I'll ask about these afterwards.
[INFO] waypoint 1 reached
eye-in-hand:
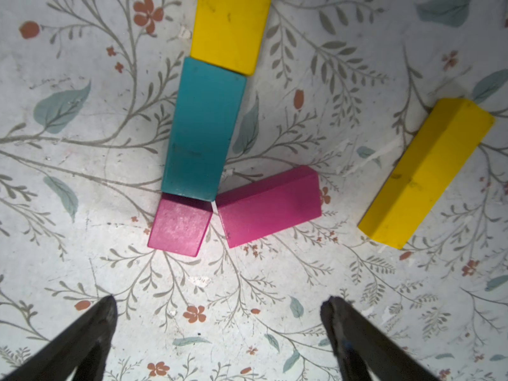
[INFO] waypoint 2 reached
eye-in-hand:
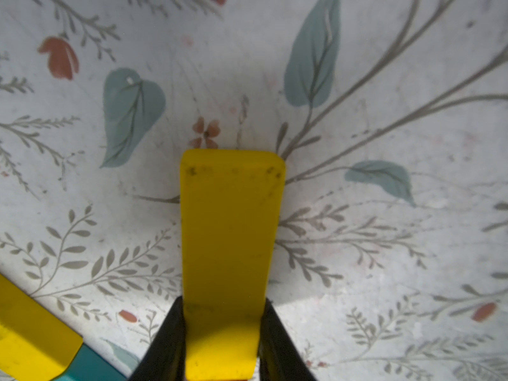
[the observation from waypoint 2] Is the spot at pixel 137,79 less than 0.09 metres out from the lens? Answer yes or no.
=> yes
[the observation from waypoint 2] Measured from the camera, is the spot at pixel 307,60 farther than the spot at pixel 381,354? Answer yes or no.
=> no
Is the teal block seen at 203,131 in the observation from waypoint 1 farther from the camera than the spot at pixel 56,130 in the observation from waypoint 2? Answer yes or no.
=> yes
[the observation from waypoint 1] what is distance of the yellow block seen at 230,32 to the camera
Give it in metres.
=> 0.089 metres
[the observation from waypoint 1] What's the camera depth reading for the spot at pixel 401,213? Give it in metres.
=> 0.154 metres
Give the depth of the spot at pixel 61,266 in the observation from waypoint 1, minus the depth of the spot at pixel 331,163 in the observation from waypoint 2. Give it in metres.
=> 0.040 metres
